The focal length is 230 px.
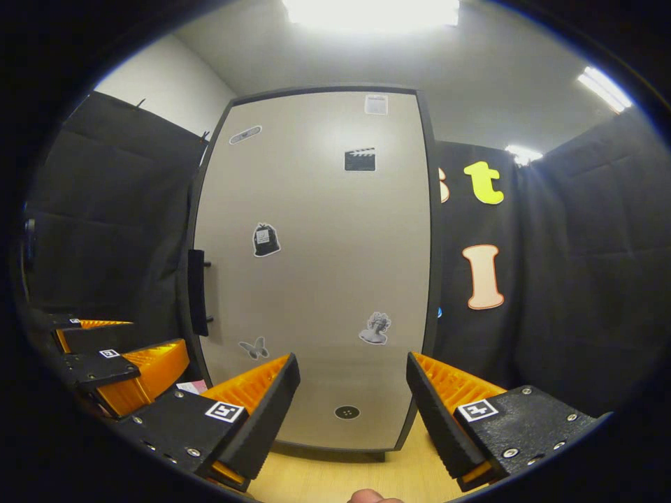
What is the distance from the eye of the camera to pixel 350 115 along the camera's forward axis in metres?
0.30

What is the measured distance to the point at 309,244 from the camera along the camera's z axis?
11.59 inches

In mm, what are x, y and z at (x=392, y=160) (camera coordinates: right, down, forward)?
(79, -148, 287)

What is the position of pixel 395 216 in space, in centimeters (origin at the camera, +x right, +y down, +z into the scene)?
(7.8, -5.3, 28.1)

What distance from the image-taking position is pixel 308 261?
29.3 cm

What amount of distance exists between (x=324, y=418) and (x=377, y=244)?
33.8 cm

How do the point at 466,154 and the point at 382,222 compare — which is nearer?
the point at 382,222

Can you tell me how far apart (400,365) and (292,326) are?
16.4 centimetres

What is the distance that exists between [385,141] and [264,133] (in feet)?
0.67

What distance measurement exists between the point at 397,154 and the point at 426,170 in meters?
0.05

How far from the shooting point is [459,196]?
1008 millimetres

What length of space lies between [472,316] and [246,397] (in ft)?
3.45

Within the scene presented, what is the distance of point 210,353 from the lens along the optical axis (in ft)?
0.98

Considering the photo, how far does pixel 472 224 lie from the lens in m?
0.96

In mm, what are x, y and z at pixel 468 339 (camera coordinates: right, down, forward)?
(614, 468, 831)

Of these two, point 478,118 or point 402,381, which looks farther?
point 478,118

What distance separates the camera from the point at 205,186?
1.063 ft

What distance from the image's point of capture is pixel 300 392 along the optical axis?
0.926 feet

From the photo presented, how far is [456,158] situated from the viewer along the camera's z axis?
3.407ft

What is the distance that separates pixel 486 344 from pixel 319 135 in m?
1.11
